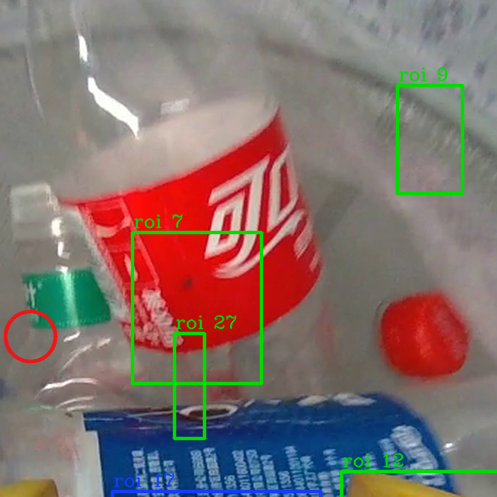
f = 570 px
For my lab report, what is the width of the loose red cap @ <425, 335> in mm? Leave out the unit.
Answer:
30
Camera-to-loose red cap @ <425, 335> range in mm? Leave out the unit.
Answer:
190
